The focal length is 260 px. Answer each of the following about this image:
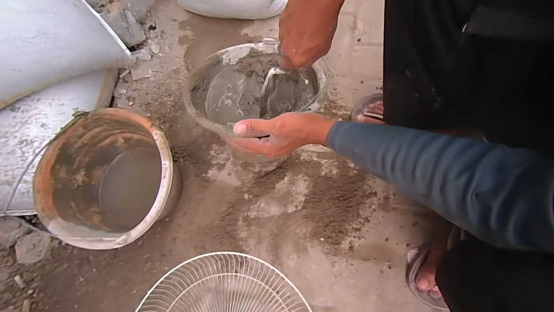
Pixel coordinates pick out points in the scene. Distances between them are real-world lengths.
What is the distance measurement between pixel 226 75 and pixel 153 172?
11.38 inches

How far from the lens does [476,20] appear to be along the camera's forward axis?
260 mm

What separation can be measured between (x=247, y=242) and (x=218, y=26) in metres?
0.590

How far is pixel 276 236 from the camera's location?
0.549 meters

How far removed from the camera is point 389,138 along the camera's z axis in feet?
1.093

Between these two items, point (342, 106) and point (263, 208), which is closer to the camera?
point (263, 208)

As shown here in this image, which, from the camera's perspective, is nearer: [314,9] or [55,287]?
[314,9]

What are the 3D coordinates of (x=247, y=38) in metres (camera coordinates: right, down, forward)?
(-0.081, -0.328, 0.720)

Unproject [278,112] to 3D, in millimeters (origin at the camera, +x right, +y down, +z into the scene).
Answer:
(4, -83, 488)

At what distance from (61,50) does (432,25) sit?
0.625 metres

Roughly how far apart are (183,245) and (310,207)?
28.1 centimetres

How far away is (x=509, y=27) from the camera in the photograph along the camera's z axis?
26.0cm

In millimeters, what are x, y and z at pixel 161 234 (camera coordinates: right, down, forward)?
(-252, 169, 561)

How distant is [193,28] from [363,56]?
476 mm

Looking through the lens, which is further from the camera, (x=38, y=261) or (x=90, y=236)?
(x=38, y=261)

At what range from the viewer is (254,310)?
19.55 inches

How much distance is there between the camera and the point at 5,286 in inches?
20.40

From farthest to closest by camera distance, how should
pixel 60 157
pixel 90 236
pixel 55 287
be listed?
pixel 55 287
pixel 60 157
pixel 90 236

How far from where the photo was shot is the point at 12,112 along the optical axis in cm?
50.0

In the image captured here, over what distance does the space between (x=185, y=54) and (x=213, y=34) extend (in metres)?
0.101

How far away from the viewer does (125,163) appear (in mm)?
585

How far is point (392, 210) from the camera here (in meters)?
0.549

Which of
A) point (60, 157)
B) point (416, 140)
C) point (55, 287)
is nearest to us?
point (416, 140)
